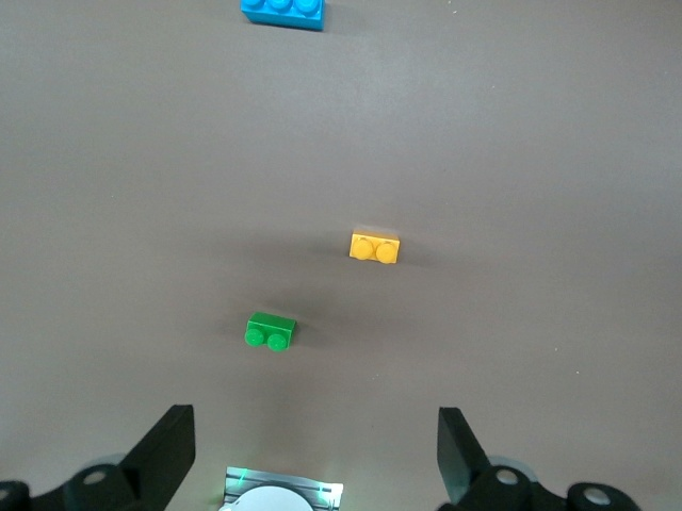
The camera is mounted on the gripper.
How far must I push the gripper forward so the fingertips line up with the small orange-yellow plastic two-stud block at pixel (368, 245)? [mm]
384 mm
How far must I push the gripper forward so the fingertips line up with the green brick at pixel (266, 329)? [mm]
416 mm
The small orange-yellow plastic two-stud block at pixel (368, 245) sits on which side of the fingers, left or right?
right
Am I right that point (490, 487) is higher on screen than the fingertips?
no
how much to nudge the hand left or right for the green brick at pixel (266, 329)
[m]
0.100 m left
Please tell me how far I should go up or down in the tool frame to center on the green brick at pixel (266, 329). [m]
0.073 m down
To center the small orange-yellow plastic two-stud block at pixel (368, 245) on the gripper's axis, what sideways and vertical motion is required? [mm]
41 mm right; 48 mm up
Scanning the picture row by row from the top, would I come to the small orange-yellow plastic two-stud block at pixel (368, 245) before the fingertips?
yes
